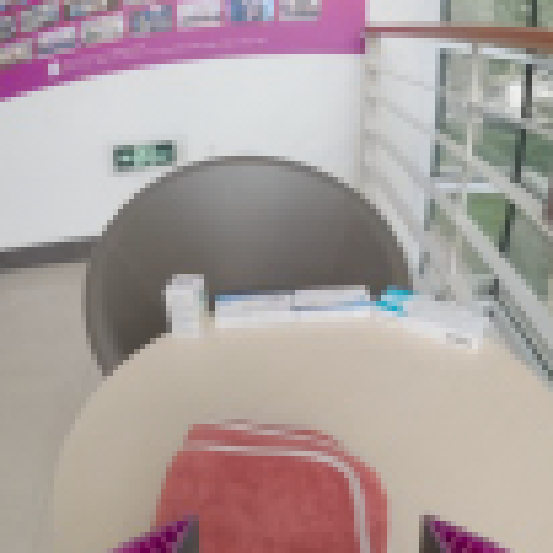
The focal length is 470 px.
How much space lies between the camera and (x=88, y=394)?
1.633 m

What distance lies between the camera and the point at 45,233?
257.3 cm

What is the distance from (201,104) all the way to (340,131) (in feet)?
2.373

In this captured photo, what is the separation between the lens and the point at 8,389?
1.672 metres

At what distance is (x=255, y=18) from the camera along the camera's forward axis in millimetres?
2042

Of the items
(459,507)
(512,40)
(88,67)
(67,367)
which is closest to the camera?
(459,507)

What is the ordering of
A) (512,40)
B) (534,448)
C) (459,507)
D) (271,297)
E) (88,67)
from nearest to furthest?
(459,507) < (534,448) < (271,297) < (512,40) < (88,67)

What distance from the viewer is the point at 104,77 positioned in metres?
2.156

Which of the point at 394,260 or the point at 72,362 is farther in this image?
the point at 72,362

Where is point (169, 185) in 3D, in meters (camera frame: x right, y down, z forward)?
(-0.287, -0.250, 1.226)

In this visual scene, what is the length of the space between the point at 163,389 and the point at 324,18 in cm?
208.8

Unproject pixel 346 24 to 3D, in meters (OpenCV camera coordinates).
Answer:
(0.312, -1.262, 2.061)

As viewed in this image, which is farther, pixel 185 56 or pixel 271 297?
pixel 185 56

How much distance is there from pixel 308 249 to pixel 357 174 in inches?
53.34

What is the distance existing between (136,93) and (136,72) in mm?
117

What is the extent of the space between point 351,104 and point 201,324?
1.955 meters

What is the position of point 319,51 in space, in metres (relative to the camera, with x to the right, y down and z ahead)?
(0.189, -1.130, 2.138)

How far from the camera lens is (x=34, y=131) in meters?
2.259

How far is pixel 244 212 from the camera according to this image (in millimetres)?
1262

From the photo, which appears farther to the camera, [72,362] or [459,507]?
[72,362]

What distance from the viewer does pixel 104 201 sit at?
2.503 m

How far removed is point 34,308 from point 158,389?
2003 mm

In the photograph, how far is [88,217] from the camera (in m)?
2.546
